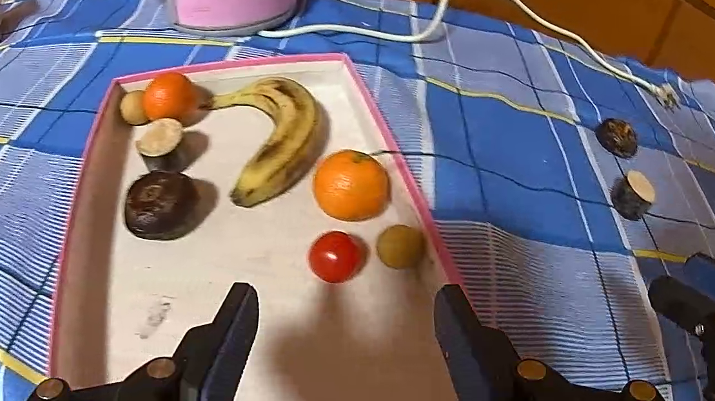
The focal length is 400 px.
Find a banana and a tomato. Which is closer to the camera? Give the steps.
Banana: pixel (284, 137), depth ≈ 23.1 cm
Tomato: pixel (334, 257), depth ≈ 18.5 cm
Depths: 18.5 < 23.1
Closer: tomato
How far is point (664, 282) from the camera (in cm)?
13.5
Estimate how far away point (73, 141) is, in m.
0.255
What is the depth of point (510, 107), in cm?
34.1
